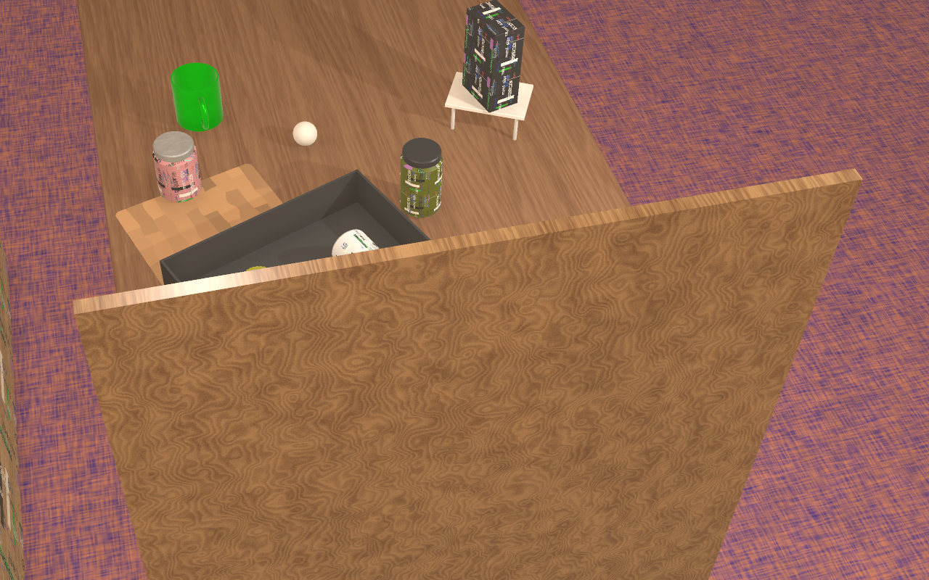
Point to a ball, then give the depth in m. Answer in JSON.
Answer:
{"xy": [305, 133], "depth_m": 2.232}

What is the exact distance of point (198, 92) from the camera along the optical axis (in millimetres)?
2213

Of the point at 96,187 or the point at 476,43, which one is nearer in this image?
the point at 476,43

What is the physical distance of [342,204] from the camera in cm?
214.2

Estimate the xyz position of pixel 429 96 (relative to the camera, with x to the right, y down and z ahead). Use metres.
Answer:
(-0.068, -0.375, 2.381)

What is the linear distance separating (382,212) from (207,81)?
1.534 feet

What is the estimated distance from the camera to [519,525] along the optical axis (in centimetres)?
185.1

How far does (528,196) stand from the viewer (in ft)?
7.220

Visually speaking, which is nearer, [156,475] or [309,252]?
[156,475]

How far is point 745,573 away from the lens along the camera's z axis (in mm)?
2720

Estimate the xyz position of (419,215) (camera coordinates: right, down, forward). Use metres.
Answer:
(-0.078, -0.130, 2.139)

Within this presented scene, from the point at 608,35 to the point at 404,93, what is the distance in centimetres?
185.2

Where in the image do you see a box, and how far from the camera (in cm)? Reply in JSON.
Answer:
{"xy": [493, 55], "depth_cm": 216.3}

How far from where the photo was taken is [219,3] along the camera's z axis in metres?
2.557

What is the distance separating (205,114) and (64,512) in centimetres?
106.1

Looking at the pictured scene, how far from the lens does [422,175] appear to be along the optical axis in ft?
6.791

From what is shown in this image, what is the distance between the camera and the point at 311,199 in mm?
2081

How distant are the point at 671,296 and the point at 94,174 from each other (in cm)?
237.8

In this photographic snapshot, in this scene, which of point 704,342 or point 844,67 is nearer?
point 704,342
